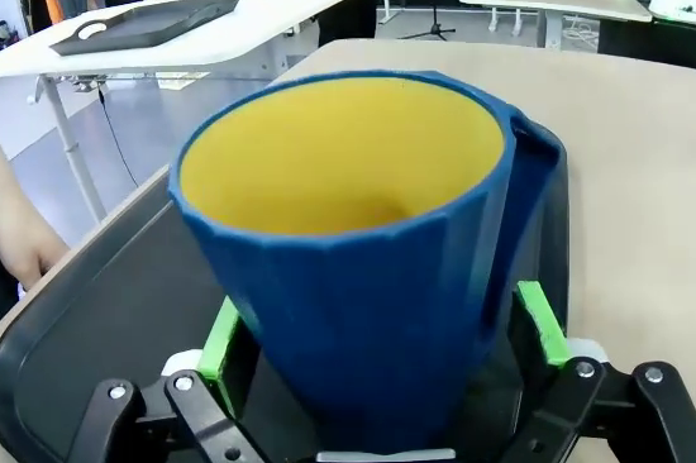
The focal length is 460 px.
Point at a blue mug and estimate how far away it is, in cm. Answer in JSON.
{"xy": [358, 266], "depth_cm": 7.7}
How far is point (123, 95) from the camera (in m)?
3.015
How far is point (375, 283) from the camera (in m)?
0.080
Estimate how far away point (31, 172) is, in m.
2.187
